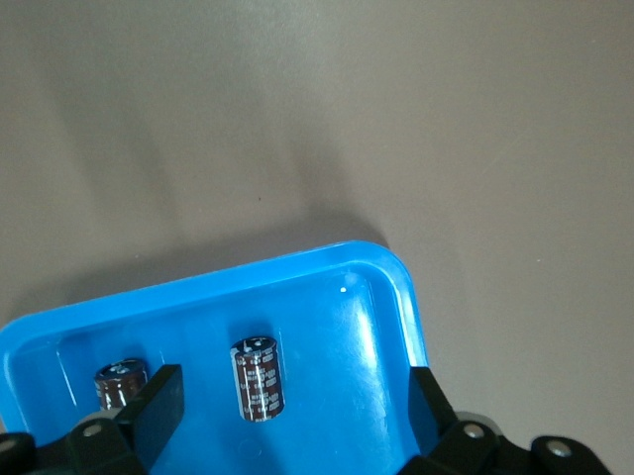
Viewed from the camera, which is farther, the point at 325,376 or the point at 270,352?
the point at 325,376

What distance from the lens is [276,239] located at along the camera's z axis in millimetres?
256

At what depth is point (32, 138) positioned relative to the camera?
240 millimetres

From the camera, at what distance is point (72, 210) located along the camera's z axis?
0.811ft

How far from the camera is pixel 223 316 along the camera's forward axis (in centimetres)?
25.9

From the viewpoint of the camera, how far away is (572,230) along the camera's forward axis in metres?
0.264

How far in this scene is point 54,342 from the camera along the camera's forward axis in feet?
0.832

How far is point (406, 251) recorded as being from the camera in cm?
26.1

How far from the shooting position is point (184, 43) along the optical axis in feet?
0.775

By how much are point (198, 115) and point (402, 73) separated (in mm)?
133

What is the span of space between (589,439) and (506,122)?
245 mm

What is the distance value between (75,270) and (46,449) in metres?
0.178

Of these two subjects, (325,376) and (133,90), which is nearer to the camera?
(133,90)

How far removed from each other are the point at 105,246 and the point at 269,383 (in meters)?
0.140

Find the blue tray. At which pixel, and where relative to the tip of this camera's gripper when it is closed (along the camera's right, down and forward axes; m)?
[376, 296], offset (0.048, -0.026, 0.089)

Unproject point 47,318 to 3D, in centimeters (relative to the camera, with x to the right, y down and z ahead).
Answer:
(-16.1, 4.5, 22.4)

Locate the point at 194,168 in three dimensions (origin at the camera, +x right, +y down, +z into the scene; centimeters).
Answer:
(-8.1, -4.7, 24.7)
